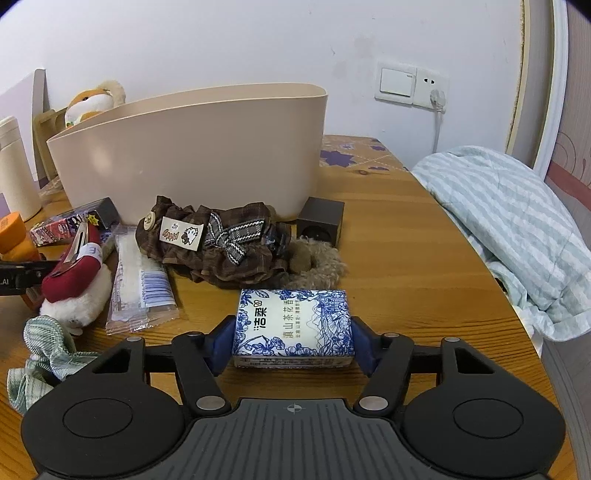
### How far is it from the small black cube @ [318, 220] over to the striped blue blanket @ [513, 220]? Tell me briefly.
About 28.6 cm, straight-line.

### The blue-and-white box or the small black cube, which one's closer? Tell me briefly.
The blue-and-white box, by the look of it.

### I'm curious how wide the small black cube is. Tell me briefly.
It's about 3.3 cm across.

